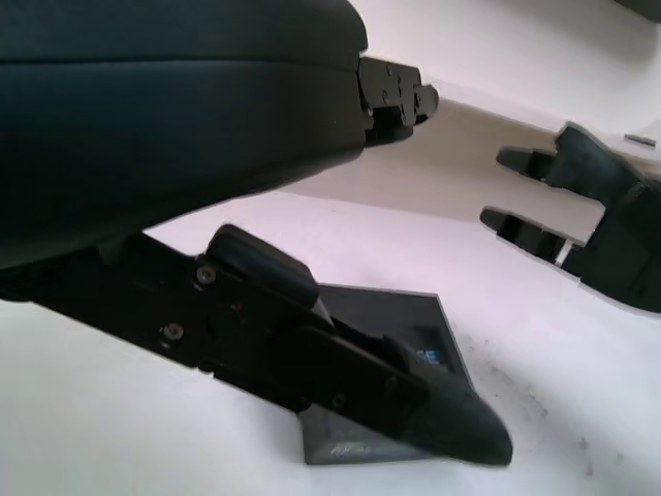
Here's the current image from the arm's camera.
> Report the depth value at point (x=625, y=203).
From the lens, point (x=625, y=203) is about 25.2 centimetres away.
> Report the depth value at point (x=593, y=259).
From the lens, point (x=593, y=259) is about 27.9 centimetres away.
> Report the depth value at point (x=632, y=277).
From the lens, point (x=632, y=277) is about 25.8 centimetres away.
